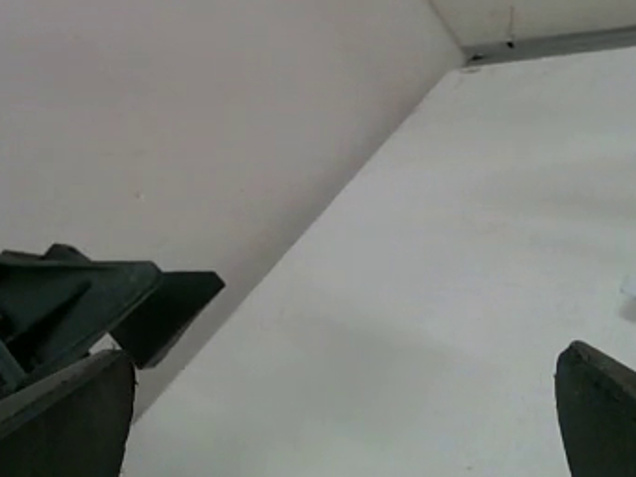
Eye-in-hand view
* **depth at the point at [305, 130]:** 954 mm.
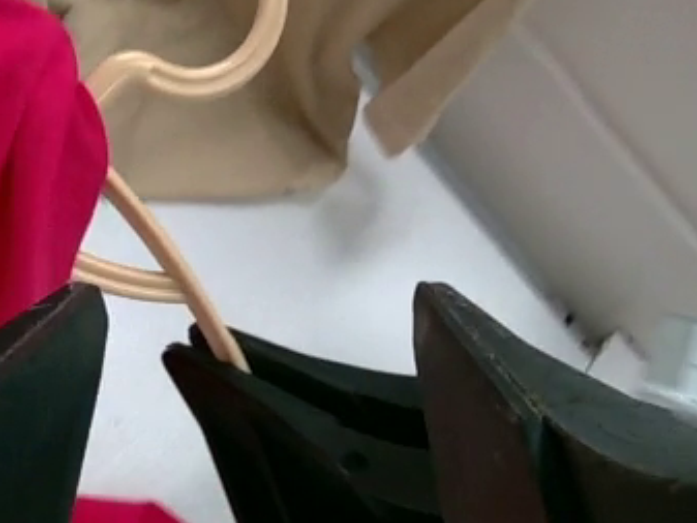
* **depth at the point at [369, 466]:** 241 mm.
